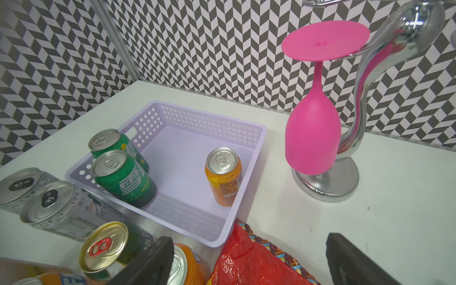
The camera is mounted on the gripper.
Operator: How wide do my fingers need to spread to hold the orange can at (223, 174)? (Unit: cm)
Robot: Edge to edge, the orange can at (223, 174) spans 6.0 centimetres.
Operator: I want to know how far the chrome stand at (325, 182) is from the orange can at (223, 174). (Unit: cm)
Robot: The vector from the chrome stand at (325, 182) to the orange can at (223, 174) has a length of 22.8 centimetres.
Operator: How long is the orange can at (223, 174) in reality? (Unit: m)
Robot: Lengthwise, the orange can at (223, 174) comes in at around 0.115 metres.
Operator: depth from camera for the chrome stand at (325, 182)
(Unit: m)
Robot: The camera is separated from the chrome stand at (325, 182) by 0.342 metres.
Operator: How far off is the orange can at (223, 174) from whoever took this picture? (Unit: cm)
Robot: The orange can at (223, 174) sits 26.4 centimetres from the camera.
